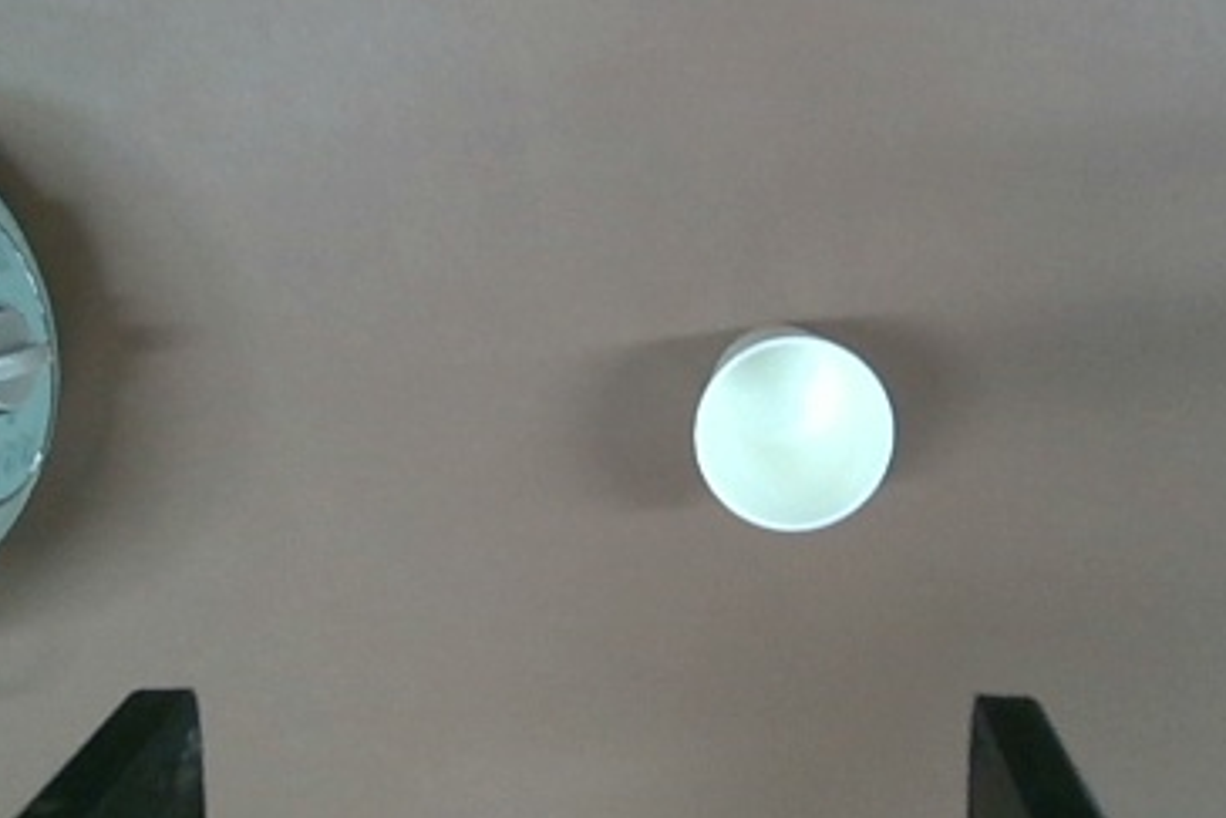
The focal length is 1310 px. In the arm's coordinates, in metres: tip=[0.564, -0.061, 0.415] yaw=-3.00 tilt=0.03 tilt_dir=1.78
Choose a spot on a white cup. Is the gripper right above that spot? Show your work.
White cup: pixel (796, 419)
Where the gripper would land: (643, 304)
Gap right in the picture ≈ 0.060 m
Gap up in the picture ≈ -0.035 m
Picture right, in the arm's axes = (cos(yaw), sin(yaw)) = (cos(-3.00), sin(-3.00)) = (-0.990, -0.141)
Picture up, in the arm's axes = (-sin(yaw), cos(yaw)) = (0.141, -0.990)
Move = gap right * picture right + gap up * picture up = 0.060 * (-0.990, -0.141) + (-0.035) * (0.141, -0.990) = (-0.064, 0.026) m
Goal = tip + move = (0.564, -0.061) + (-0.064, 0.026) = (0.500, -0.035) m
Length of the move = sqrt((-0.064)^2 + 0.026^2) = 0.069 m
Lined up (within 0.02 m)? 0.069 >= 0.02, so no
